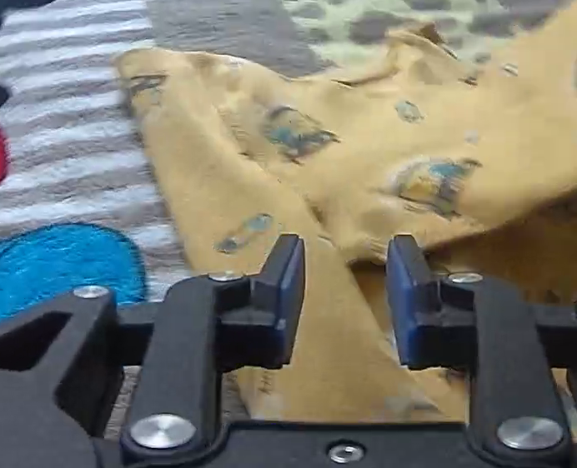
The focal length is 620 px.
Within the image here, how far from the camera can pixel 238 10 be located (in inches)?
13.82

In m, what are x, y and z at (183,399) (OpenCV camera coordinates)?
(-0.013, 0.021, 0.074)

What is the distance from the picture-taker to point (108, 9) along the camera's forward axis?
34.5 centimetres

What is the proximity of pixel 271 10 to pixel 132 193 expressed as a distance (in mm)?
169

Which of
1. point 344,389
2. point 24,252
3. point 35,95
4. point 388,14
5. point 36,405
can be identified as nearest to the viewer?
point 36,405

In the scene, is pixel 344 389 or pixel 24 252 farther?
pixel 24 252

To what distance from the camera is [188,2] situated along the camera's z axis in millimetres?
354

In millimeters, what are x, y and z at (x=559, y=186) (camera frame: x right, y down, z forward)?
(89, -13, 192)

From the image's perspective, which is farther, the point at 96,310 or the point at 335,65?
the point at 335,65

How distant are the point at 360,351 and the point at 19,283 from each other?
12.0 cm

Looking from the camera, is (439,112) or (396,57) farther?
(396,57)

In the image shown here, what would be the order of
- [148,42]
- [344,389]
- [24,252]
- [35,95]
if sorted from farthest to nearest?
1. [148,42]
2. [35,95]
3. [24,252]
4. [344,389]

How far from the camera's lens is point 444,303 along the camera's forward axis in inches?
4.26

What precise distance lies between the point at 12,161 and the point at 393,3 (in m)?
0.251

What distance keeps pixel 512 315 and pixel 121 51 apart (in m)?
0.276

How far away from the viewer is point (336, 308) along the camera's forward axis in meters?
0.175

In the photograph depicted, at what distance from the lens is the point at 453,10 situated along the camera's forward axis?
37.0 cm

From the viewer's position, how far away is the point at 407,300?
11.0cm

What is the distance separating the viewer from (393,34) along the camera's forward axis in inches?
12.96

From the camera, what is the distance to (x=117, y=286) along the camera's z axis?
8.21 inches

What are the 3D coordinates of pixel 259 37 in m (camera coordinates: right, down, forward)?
(-0.017, -0.107, 0.331)

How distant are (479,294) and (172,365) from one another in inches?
2.02

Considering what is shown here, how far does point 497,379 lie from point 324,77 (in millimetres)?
247
